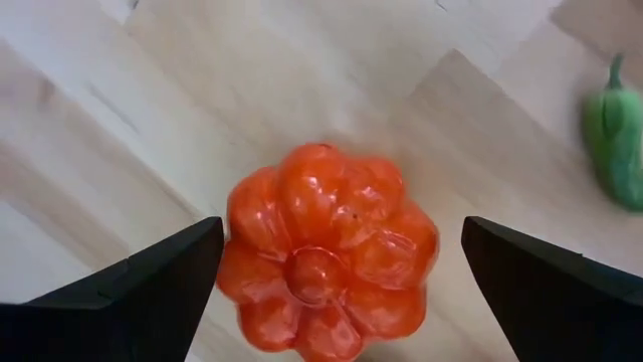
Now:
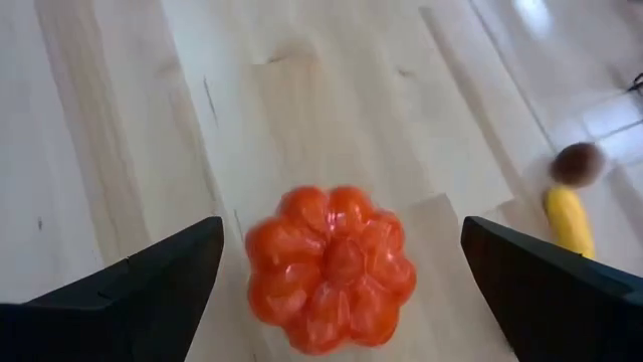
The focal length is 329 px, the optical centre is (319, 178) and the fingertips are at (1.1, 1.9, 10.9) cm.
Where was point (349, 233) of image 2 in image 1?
[305, 242]
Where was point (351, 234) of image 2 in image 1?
[309, 242]
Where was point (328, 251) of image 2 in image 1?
[292, 274]
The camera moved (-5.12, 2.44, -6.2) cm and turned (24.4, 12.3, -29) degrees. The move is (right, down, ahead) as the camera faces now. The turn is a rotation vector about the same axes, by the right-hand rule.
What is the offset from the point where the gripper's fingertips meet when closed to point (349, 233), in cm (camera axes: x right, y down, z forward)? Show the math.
Match in image 1: (305, 242)
Lens distortion: small
Without the rotation = (305, 242) rotated by (-24.4, -12.3, 29) degrees = (146, 372)
Parallax in x = 146 - 349 = -203 px
Pixels from centre = 146 - 319 = -173 px
Depth = (focal length * move right - pixels from centre * move ahead) / parallax = (329 * (-5.12) - (-173) * (-6.2)) / (-203) = (-1684.48 - 1072.6) / (-203) = -2757.08 / (-203) = 13.6 cm
Right of the camera = (x - centre x) * depth / focal length = (349 - 319) * 13.6 / 329 = 1.2 cm
Down from the camera = (y - centre y) * depth / focal length = (233 - 178) * 13.6 / 329 = 2.3 cm
Offset = (right, down, depth) - fingertips = (1.2, 2.3, 13.6) - (1.1, 1.9, 10.9) = (0.1, 0.4, 2.7) cm
If I closed now, would that point be between the fingertips? no
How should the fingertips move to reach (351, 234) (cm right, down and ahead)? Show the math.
Match in image 1: (309, 242)
Lens distortion: small
Without the rotation = (309, 242) rotated by (-24.4, -12.3, 29) degrees = (151, 374)
Parallax in x = 151 - 351 = -200 px
Pixels from centre = 151 - 319 = -168 px
Depth = (focal length * move right - pixels from centre * move ahead) / parallax = (329 * (-5.12) - (-168) * (-6.2)) / (-200) = (-1684.48 - 1041.6) / (-200) = -2726.08 / (-200) = 13.6 cm
Right of the camera = (x - centre x) * depth / focal length = (351 - 319) * 13.6 / 329 = 1.3 cm
Down from the camera = (y - centre y) * depth / focal length = (234 - 178) * 13.6 / 329 = 2.3 cm
Offset = (right, down, depth) - fingertips = (1.3, 2.3, 13.6) - (1.1, 1.9, 10.9) = (0.2, 0.4, 2.7) cm
If I closed now, would that point be between the fingertips? no
